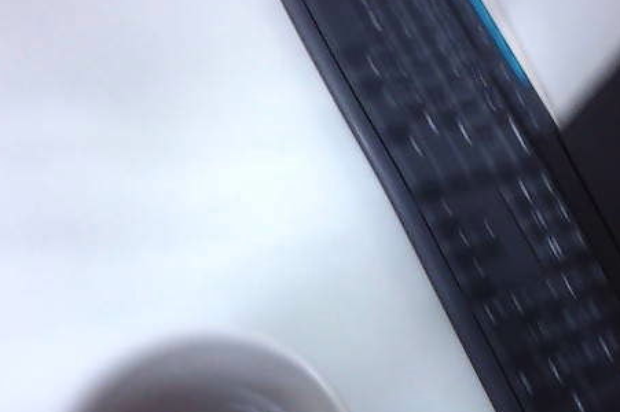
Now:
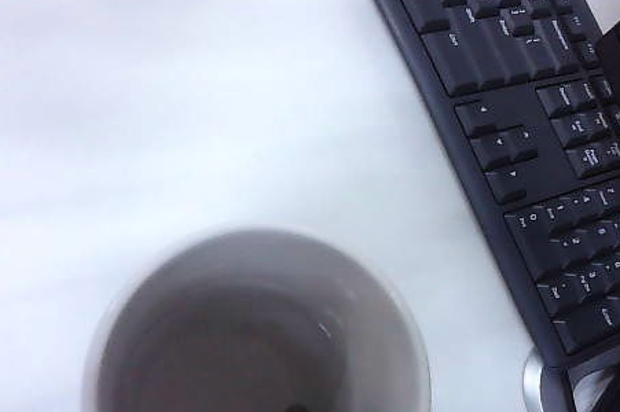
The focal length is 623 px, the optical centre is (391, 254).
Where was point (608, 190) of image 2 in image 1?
[570, 275]
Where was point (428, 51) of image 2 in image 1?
[392, 158]
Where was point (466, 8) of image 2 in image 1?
[426, 116]
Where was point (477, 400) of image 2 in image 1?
out of view
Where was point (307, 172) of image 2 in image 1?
[277, 271]
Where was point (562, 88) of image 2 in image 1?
[521, 181]
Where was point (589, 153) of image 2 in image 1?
[550, 240]
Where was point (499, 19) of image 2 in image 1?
[458, 122]
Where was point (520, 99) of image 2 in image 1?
[480, 194]
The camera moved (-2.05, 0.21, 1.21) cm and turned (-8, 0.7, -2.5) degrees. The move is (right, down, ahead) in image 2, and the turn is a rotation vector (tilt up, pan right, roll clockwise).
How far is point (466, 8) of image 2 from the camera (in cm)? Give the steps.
Match in image 1: (426, 116)
Lens distortion: small
Without the rotation = (426, 116) rotated by (8, -0.7, 2.5) degrees = (428, 23)
Parallax in x = 428 - 466 = -38 px
Pixels from centre = 428 - 391 = 37 px
Depth = (focal length · move right - pixels from centre · move ahead) / parallax = (623 · (-2.05) - 37 · 1.21) / (-38) = (-1277.15 - 44.77) / (-38) = -1321.92 / (-38) = 34.8 cm
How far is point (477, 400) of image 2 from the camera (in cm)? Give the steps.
Match in image 1: out of view, so can't triangulate
Estimated depth ≈ 31.1 cm
